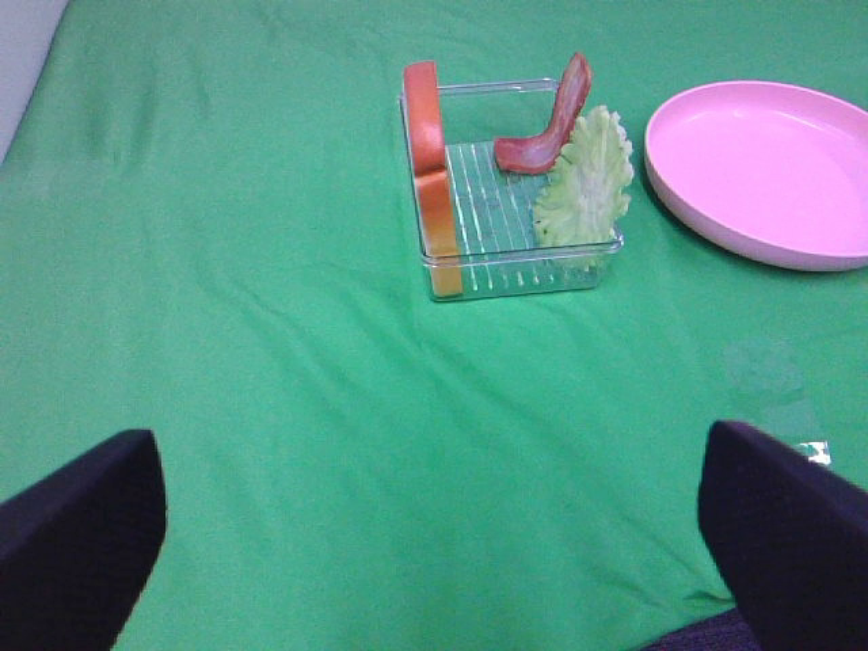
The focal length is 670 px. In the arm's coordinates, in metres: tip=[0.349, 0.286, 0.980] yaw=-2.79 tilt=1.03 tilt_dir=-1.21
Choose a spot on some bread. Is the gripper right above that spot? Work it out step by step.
Bread: at (431, 178)
Spot straight below the gripper: below the image
Error right in the image ≈ 0.003 m
Error up in the image ≈ 0.245 m
Image right, in the arm's axes = (cos(yaw), sin(yaw)) = (cos(-2.79), sin(-2.79)) = (-0.939, -0.344)
Image up, in the arm's axes = (-sin(yaw), cos(yaw)) = (0.344, -0.939)
Move = error right * image right + error up * image up = 0.003 * (-0.939, -0.344) + 0.245 * (0.344, -0.939) = (0.081, -0.231) m
New position = tip + move = (0.349, 0.286) + (0.081, -0.231) = (0.430, 0.055) m
Length of the move = sqrt(0.081^2 + (-0.231)^2) = 0.245 m
Lined up (within 0.02 m)? 0.245 >= 0.02, so no
